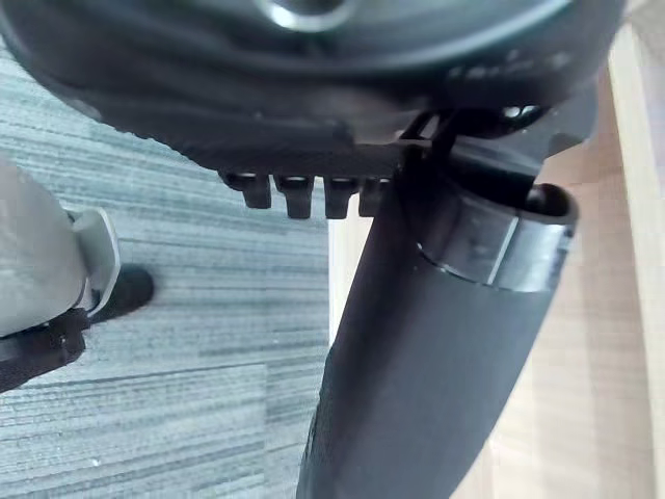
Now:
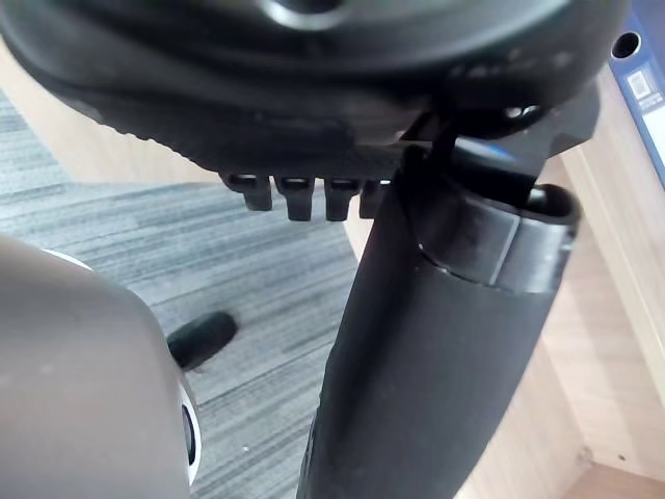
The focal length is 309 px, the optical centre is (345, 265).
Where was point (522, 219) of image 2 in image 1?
on the gripper
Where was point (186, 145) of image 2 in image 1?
on the gripper
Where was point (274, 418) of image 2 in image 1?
[151, 435]
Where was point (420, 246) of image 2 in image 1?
on the gripper
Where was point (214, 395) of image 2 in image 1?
[84, 378]
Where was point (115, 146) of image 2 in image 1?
hidden
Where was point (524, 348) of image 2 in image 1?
on the gripper
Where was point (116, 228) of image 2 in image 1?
[61, 127]
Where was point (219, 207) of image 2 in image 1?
hidden
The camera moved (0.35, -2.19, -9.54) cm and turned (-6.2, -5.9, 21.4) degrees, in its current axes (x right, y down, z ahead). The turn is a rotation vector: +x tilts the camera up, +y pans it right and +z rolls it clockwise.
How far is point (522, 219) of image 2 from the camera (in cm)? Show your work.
Match in image 1: it moves with the camera, so can't triangulate
Depth ≈ 4.2 cm
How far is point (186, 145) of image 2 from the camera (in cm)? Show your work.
Match in image 1: it moves with the camera, so can't triangulate
Depth ≈ 6.4 cm
